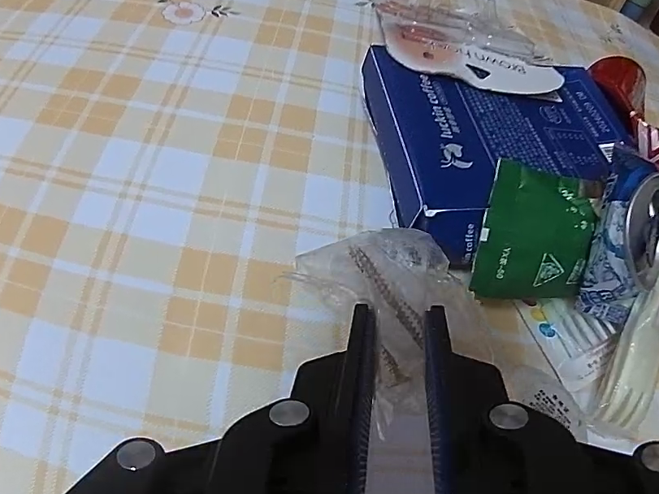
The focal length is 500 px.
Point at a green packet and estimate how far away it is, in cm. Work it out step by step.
Location: (541, 219)
Edges: (521, 297), (552, 174)
Size in the image = √((552 - 521)² + (297 - 174)²) = 127 px
Actual size ≈ 5.2 cm
Depth = focal length × actual size / size in the image = 500 × 5.2 / 127 = 20.5 cm
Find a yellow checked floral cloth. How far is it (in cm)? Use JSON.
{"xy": [40, 187], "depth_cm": 19.2}
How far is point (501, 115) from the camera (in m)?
0.257
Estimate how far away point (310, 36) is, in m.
0.324
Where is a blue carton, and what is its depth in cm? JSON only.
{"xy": [446, 132], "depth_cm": 23.2}
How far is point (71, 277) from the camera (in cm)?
17.3
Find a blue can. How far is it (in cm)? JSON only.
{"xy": [640, 197], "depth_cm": 18.4}
